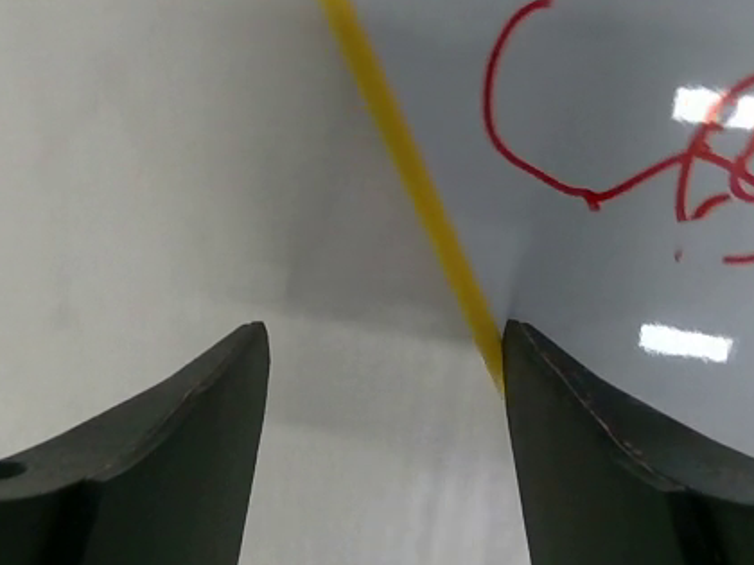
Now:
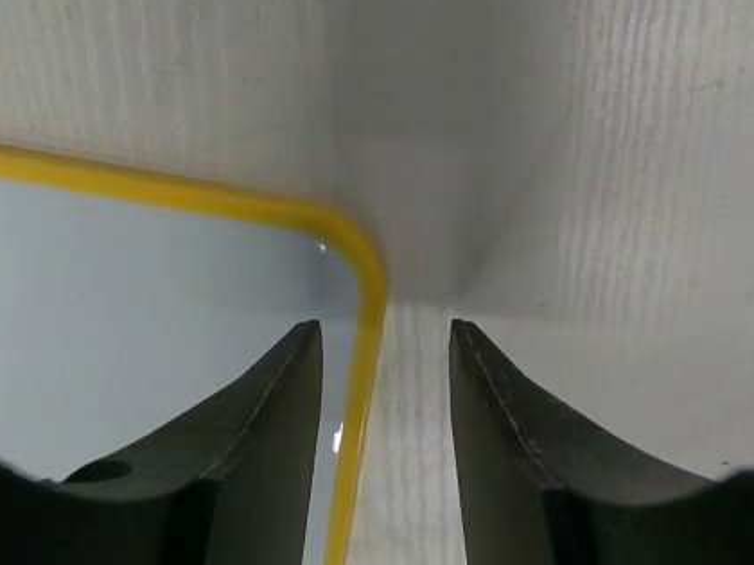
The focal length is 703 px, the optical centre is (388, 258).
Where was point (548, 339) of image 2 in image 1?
hidden
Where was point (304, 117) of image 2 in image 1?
[509, 282]
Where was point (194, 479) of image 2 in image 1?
on the gripper
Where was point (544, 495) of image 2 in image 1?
on the gripper
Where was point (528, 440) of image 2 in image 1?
on the gripper
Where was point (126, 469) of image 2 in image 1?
on the gripper
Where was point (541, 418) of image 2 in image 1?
on the gripper
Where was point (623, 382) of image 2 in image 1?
out of view
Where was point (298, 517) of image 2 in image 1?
on the gripper
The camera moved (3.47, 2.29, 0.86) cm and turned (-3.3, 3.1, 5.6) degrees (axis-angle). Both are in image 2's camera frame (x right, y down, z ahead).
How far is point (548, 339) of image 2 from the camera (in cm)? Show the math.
Match in image 1: hidden, so can't triangulate
Estimated depth ≈ 15.8 cm
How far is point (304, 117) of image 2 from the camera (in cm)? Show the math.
Match in image 1: (509, 282)
Lens distortion: small
Corrected for the turn = (509, 282) rotated by (3.3, -3.1, -5.6) degrees = (470, 232)
Shift in x = 470 - 304 = 166 px
Pixels from centre = 470 - 388 = 82 px
Depth = (focal length * move right - pixels from centre * move ahead) / shift = (703 * 3.47 - 82 * 0.86) / 166 = (2439.41 - 70.52) / 166 = 2368.89 / 166 = 14.3 cm
